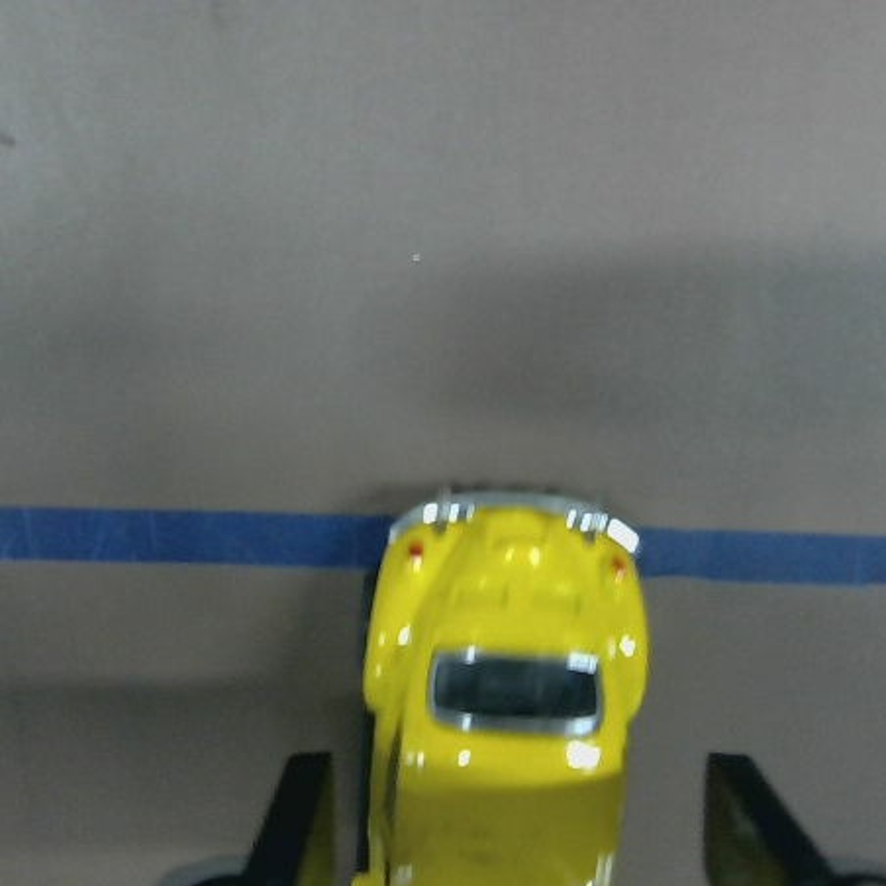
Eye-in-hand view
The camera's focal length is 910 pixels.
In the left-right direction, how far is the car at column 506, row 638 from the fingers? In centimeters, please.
0.3cm left

